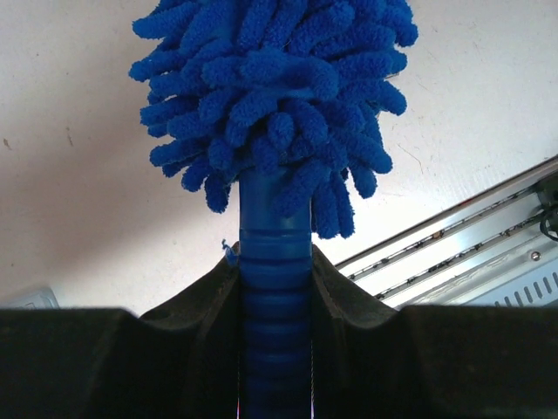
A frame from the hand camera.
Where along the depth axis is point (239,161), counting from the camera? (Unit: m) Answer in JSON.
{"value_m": 0.109}

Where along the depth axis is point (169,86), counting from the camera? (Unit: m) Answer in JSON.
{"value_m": 0.106}

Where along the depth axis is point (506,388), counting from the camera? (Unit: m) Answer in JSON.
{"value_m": 0.029}

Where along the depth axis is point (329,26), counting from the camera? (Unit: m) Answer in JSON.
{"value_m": 0.097}

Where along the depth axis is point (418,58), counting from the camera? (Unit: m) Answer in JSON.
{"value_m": 0.325}

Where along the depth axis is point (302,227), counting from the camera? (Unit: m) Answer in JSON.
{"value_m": 0.115}

